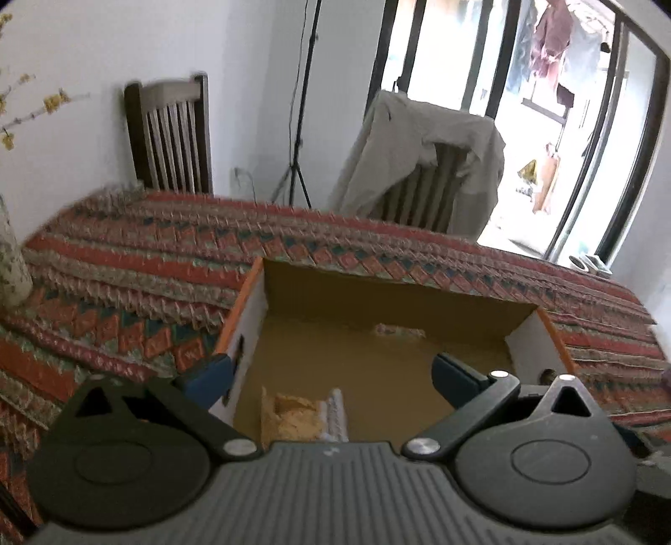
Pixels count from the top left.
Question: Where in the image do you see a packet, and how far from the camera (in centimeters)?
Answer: column 302, row 417, 22.2 centimeters

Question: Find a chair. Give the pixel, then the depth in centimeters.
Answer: column 170, row 138, 74.9 centimeters

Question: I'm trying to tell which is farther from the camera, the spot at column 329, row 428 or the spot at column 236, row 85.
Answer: The spot at column 236, row 85

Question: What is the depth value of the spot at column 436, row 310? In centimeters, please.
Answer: 33.1 centimeters

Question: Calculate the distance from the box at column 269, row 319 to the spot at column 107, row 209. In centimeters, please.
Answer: 41.5 centimeters

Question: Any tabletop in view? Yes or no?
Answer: Yes

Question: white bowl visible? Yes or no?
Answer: No

